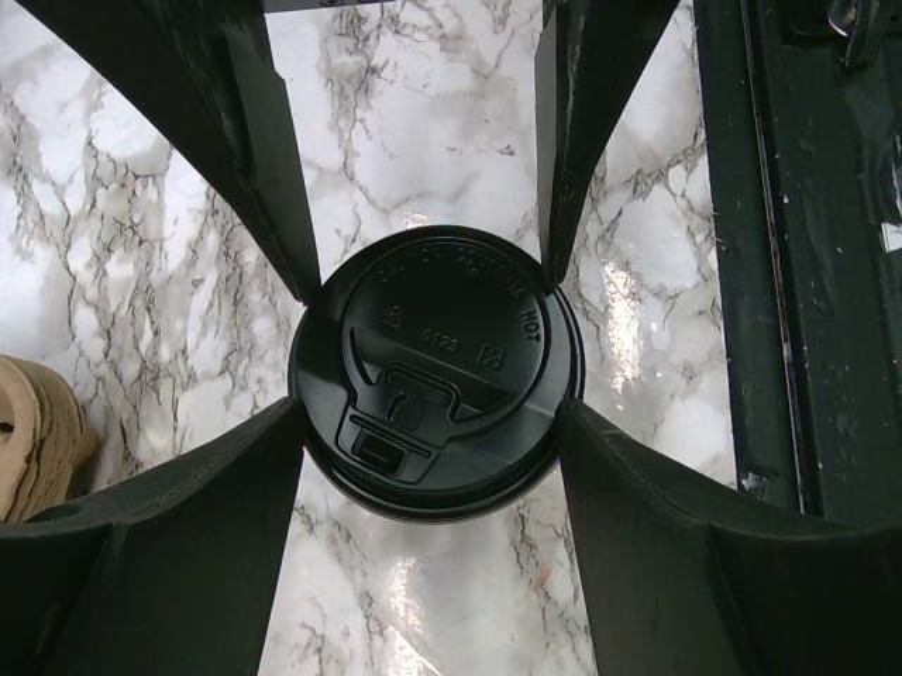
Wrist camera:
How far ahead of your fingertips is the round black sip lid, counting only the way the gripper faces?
13 millimeters
